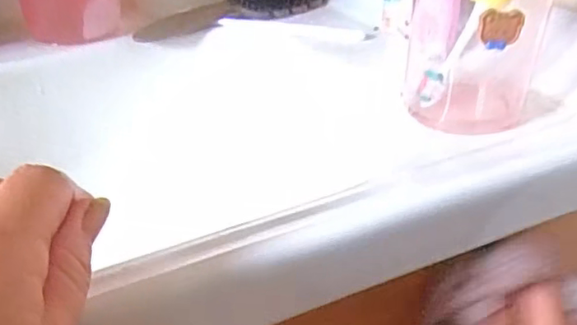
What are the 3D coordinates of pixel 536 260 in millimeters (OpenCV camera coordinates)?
(120, 49, 288)

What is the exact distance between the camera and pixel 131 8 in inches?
22.35

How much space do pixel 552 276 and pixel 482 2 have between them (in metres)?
0.16

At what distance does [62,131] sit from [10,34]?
0.388 feet

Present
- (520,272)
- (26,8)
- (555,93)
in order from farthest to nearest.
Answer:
(26,8)
(555,93)
(520,272)

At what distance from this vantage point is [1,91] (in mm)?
472

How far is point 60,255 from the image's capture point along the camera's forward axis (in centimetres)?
17.4

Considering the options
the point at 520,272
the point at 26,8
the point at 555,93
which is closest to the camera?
the point at 520,272

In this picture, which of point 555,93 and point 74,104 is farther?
point 74,104

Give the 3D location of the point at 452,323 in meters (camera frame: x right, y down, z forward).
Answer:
(0.083, 0.083, 0.296)

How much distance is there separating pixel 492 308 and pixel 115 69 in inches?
14.53

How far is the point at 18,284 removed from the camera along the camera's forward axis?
0.15m

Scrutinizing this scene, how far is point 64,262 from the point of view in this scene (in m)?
0.17

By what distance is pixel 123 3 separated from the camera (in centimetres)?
56.1

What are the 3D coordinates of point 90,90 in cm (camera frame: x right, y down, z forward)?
(-17.6, -6.3, 50.4)

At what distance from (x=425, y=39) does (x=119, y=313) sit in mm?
300

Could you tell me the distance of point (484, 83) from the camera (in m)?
0.38

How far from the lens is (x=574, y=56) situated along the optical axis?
1.303 ft

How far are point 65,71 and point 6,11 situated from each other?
104mm

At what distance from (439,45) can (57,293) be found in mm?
330

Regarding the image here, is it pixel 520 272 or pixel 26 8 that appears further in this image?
pixel 26 8

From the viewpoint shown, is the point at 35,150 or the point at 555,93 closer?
the point at 555,93

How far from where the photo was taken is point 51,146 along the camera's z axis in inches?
19.94
